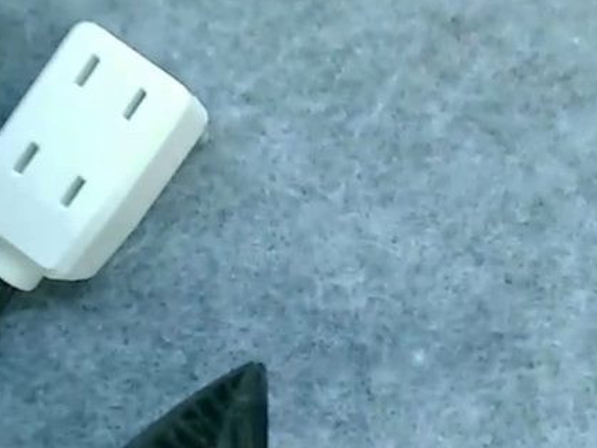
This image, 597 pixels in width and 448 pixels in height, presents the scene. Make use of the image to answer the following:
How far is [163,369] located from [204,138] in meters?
0.054

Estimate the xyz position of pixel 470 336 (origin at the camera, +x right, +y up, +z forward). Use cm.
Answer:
(3.8, -2.5, 14.0)

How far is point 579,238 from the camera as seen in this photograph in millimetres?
140

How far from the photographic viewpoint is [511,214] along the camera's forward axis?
143mm

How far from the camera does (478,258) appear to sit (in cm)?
14.2

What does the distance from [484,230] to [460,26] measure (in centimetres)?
4.8

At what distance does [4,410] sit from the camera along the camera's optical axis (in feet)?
0.479

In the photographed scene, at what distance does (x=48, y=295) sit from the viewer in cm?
14.9

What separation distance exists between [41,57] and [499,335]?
124 millimetres

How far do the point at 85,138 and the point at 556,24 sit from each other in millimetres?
107

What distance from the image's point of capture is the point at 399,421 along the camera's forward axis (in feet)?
0.458

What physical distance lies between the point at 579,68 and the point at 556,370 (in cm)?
6.8

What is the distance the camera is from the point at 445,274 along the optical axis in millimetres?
142

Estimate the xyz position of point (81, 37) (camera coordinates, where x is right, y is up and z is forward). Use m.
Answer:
(-0.044, 0.037, 0.135)

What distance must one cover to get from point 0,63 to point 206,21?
0.161ft

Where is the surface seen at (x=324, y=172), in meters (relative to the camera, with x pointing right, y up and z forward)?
(0.006, 0.012, 0.148)

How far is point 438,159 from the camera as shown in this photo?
0.146 m

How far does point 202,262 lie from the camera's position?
0.485ft
